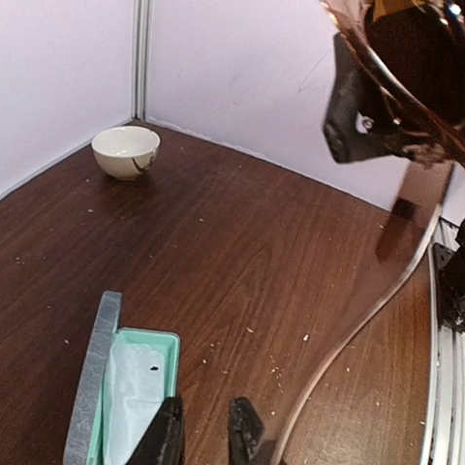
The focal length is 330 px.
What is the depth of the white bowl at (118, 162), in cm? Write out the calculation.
True span ≈ 10.1 cm
Edge pixels: (94, 153), (156, 153)
Span in the image = 156 − 94 = 62 px
Depth = focal length × true span ÷ span in the image = 330 × 10.1 ÷ 62 = 53.8 cm
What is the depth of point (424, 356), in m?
0.347
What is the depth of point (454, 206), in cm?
56.6
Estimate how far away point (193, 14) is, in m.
0.588
